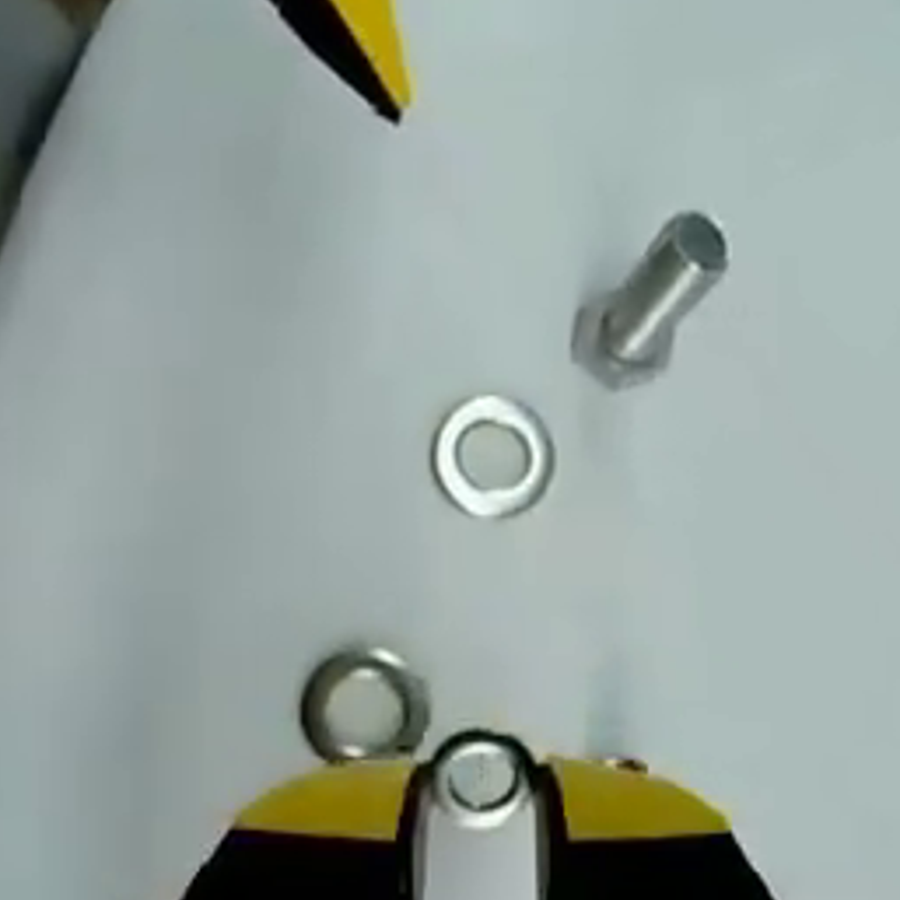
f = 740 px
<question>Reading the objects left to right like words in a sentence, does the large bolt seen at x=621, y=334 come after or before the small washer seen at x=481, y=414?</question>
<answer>after</answer>
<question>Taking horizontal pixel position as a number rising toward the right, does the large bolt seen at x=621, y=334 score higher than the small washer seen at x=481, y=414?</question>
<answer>yes</answer>
